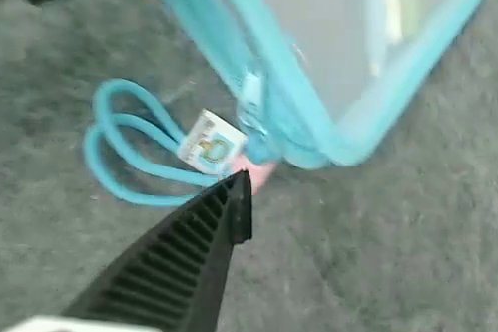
width (the small white tag at pixel (210, 144)): 2.8 cm
